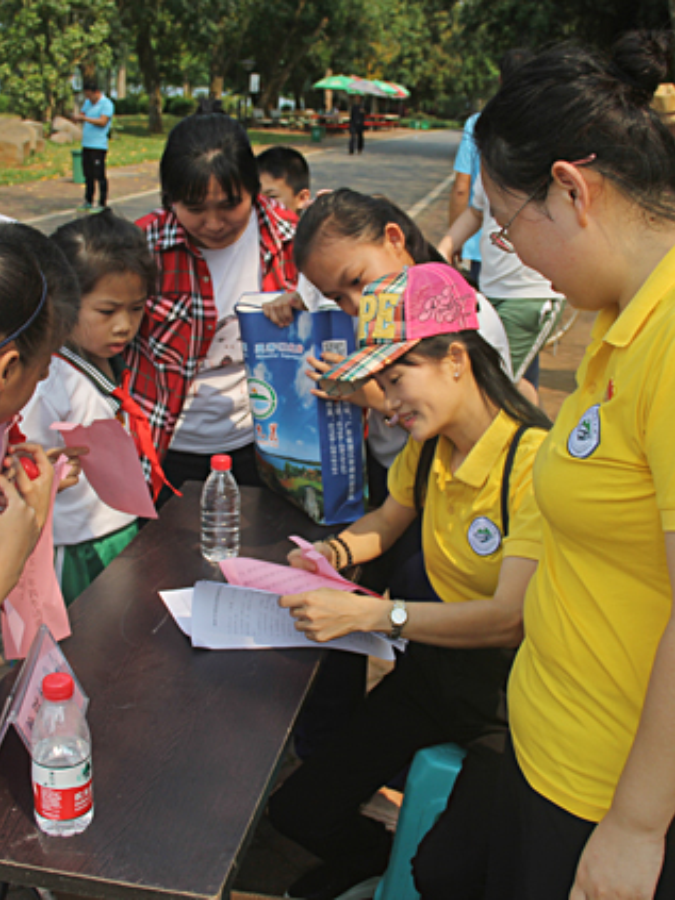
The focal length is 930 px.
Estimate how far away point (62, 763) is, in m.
1.469
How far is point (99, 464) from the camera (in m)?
2.309
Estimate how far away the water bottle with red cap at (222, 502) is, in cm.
259.2
